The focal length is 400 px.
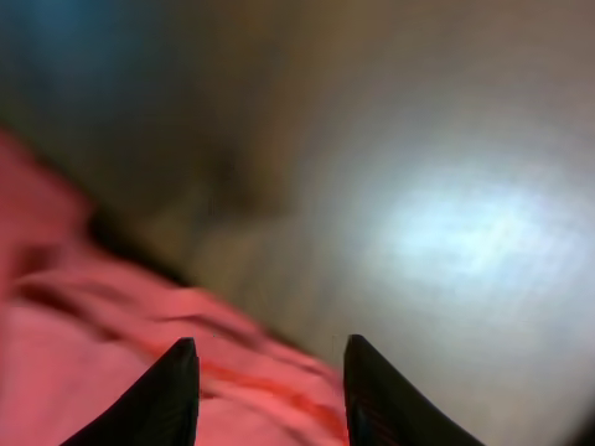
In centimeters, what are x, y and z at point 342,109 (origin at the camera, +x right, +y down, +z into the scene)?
(1.3, -3.3, 11.9)

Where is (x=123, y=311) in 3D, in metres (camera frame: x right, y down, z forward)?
(-0.063, 0.032, 0.140)

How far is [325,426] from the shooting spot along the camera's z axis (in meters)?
0.164

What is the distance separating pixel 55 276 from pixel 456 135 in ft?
0.463

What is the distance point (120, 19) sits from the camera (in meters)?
0.109

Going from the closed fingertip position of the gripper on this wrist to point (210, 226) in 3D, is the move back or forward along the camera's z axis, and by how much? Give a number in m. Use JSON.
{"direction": "forward", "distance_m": 0.038}

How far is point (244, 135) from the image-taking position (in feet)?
0.398

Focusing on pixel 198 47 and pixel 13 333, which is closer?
pixel 198 47

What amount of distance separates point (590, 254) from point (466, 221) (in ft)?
0.140

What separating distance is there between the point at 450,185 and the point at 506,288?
43mm

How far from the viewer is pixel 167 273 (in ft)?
0.459

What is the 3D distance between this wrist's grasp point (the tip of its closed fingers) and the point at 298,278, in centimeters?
4.9

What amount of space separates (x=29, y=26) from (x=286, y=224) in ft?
0.315

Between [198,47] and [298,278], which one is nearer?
[198,47]

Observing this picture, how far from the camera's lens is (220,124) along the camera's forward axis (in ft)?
0.394

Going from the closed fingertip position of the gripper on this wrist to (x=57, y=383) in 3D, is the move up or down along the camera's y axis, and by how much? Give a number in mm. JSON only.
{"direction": "down", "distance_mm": 29}

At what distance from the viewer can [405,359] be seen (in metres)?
0.153

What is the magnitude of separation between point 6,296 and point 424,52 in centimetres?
16.4

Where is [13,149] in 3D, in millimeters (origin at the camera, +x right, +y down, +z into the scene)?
(-91, -24, 122)

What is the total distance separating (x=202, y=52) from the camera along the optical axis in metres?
0.112

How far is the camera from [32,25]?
0.109m

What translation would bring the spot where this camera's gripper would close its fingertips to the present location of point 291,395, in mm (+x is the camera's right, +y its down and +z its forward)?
(5, 33, 62)

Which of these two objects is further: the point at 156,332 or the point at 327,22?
the point at 156,332

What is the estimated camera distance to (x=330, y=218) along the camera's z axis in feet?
0.433

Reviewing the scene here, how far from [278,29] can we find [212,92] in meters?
0.026
